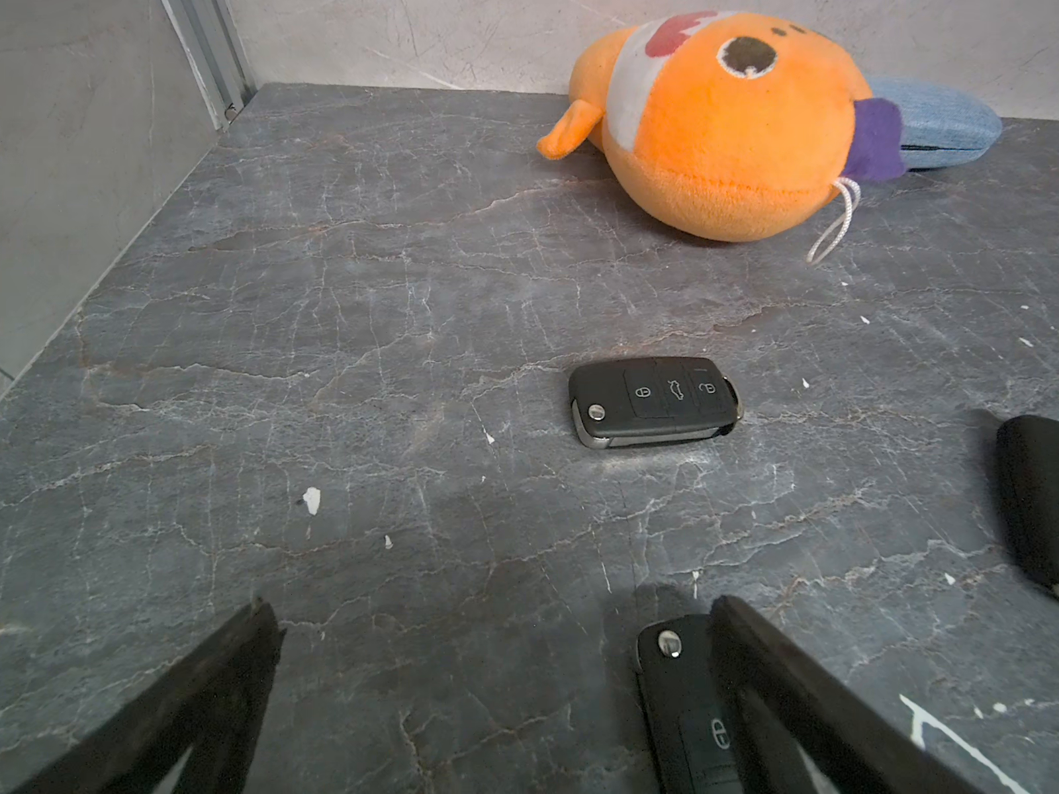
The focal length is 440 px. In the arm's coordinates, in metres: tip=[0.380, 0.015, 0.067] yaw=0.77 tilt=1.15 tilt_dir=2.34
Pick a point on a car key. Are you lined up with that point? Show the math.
Car key: pixel (641, 401)
Spot straight below the gripper: (492, 673)
Offset right in the image ≈ 0.059 m
Offset up in the image ≈ 0.082 m
Image right, in the arm's axes = (cos(yaw), sin(yaw)) = (cos(0.77), sin(0.77)) = (0.718, 0.696)
Image up, in the arm's axes = (-sin(yaw), cos(yaw)) = (-0.696, 0.718)
Move = offset right · image right + offset up · image up = 0.059 · (0.718, 0.696) + 0.082 · (-0.696, 0.718) = (-0.015, 0.100) m
Target = tip + move = (0.380, 0.015) + (-0.015, 0.100) = (0.365, 0.115) m
Length of the move = √((-0.015)² + 0.100²) = 0.101 m
Lined up (within 0.02 m)? 0.101 ≥ 0.02, so no
